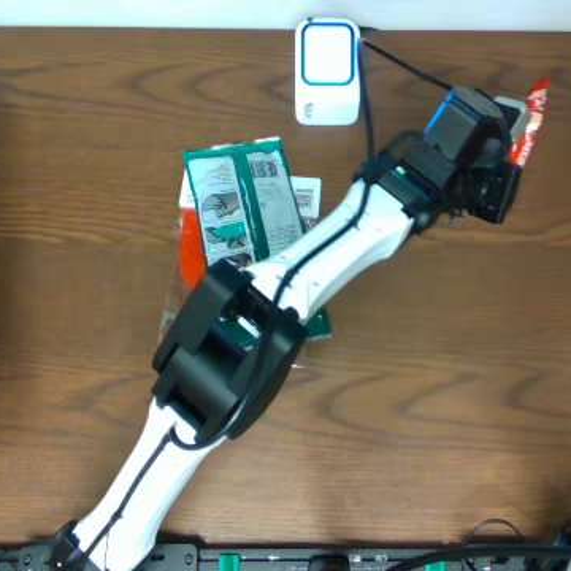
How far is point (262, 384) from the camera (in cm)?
53.9
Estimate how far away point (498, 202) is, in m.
0.79
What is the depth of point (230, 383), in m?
0.55
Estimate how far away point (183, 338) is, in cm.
56.3
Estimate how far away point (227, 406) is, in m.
0.56
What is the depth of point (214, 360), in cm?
57.2
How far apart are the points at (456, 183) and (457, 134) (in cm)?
7.6
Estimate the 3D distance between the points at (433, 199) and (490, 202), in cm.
15.5
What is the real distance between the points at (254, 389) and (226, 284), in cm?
8.1
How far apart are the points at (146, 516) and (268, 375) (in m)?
0.20
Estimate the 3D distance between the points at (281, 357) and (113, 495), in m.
0.23
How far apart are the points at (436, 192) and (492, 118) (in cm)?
9.2
